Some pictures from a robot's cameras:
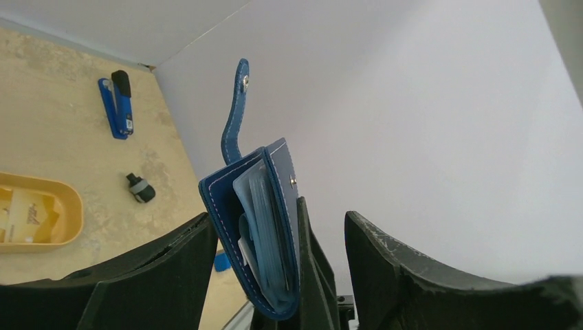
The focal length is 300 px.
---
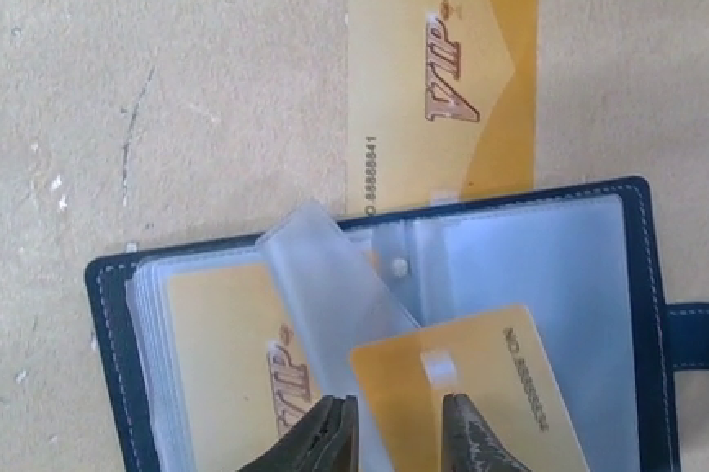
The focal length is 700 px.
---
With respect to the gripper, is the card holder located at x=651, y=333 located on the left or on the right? right
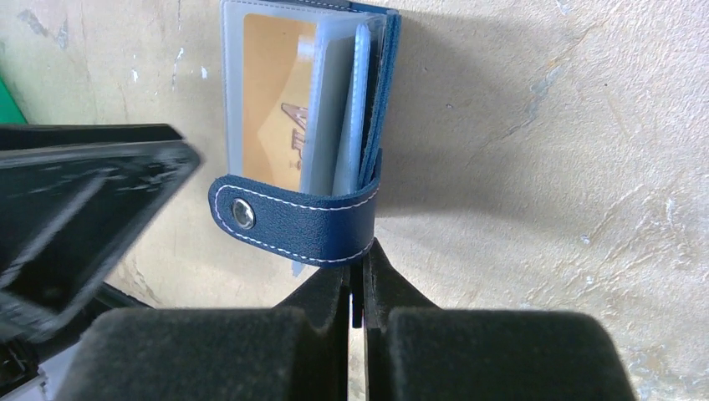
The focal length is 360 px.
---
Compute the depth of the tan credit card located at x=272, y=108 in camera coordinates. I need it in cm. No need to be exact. approximately 17 centimeters
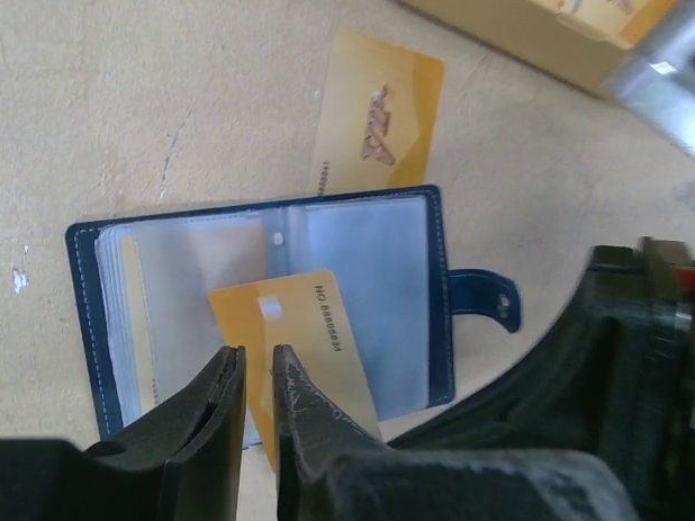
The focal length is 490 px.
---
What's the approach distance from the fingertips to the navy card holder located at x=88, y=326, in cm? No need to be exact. approximately 3 centimeters
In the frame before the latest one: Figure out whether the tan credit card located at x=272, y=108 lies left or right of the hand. left
